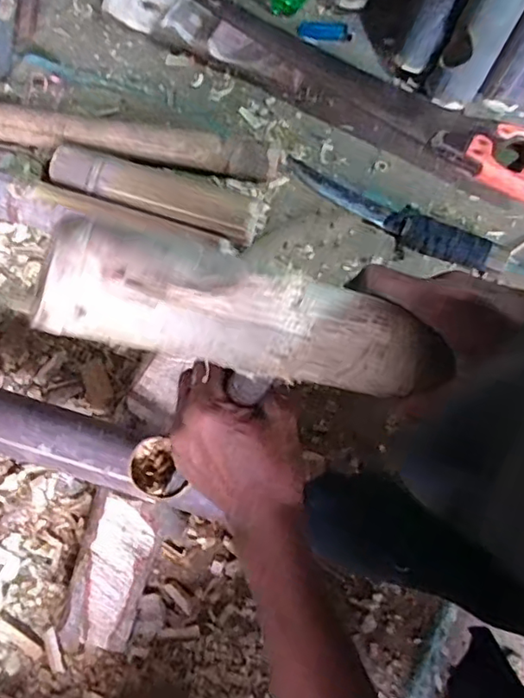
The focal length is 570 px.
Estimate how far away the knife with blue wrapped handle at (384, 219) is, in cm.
71.6
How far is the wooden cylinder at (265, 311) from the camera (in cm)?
33.3
